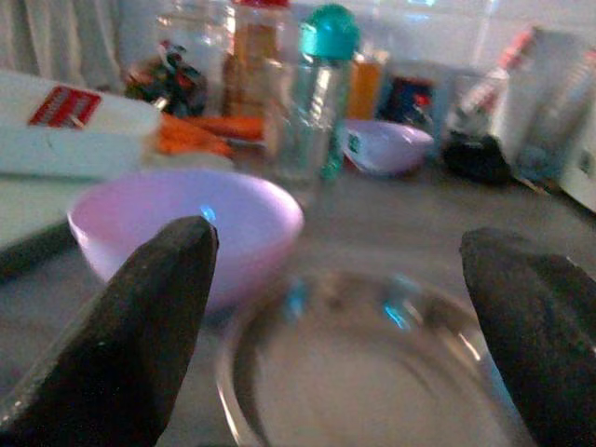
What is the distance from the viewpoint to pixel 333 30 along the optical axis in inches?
16.63

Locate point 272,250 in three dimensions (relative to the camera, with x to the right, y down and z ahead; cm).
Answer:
(-1.5, 1.9, 21.6)

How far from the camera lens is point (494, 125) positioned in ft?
1.94

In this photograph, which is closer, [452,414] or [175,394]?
[175,394]

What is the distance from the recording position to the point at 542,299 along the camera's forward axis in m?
0.07

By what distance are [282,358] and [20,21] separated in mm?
953

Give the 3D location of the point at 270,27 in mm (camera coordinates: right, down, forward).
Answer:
(-46, -319, 637)

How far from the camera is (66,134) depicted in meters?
0.34

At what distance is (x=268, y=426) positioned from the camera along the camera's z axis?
0.16m

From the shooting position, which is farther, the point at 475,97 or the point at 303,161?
the point at 475,97

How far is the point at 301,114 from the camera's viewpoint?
1.384ft

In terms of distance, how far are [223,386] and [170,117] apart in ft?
1.54

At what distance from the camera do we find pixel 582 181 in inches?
19.84

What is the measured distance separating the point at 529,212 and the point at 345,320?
0.38 meters

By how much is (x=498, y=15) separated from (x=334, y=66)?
359mm

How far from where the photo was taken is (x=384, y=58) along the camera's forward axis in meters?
0.62

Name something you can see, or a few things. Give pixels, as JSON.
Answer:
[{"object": "clear glass dish", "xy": [372, 373]}]

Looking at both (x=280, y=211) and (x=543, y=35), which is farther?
(x=543, y=35)
